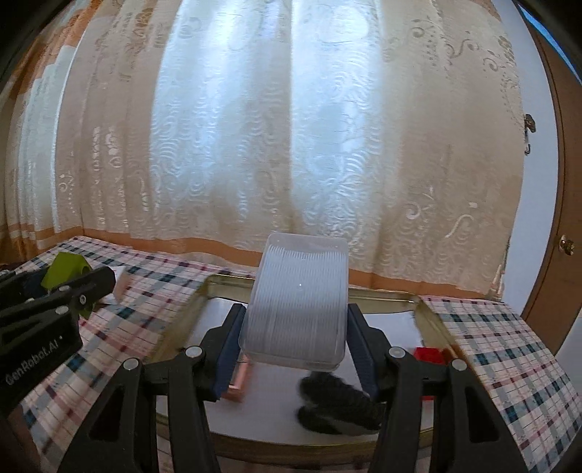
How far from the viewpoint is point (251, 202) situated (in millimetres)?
356

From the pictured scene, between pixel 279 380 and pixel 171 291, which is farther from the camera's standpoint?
pixel 171 291

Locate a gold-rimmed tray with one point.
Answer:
[367, 294]

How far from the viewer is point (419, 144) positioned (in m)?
0.29

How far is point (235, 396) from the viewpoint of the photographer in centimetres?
15.1

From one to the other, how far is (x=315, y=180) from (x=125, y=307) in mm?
343

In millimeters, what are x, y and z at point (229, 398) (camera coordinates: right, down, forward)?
(-54, 125, 154)

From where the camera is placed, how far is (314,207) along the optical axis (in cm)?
35.3

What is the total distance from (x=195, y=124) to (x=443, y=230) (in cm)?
48.8

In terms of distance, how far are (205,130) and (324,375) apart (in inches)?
16.54

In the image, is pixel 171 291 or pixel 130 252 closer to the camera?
pixel 171 291

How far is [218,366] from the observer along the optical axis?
70 millimetres

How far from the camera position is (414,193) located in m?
0.32

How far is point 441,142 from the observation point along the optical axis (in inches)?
10.70

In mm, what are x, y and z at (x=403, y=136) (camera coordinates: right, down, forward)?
(177, -182, 293)

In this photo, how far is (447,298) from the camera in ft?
1.20

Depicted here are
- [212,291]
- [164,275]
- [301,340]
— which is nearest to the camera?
[301,340]

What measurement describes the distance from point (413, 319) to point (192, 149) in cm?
46.5

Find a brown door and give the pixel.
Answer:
(560, 218)
